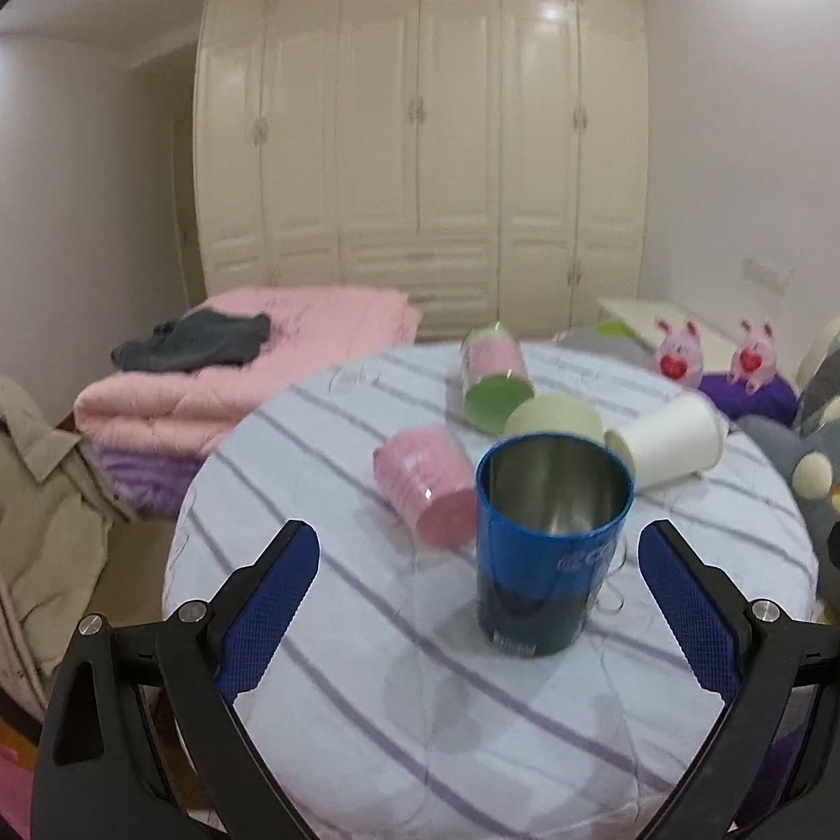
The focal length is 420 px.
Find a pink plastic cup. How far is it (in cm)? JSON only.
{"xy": [428, 484], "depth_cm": 24.8}
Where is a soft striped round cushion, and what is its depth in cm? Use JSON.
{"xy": [418, 706], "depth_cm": 16.4}
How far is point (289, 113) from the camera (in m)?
1.486
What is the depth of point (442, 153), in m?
1.702
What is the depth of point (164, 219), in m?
2.456
